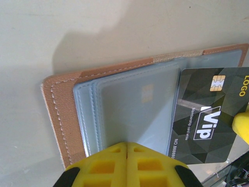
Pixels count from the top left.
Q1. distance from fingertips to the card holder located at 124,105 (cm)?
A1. 3.0 cm

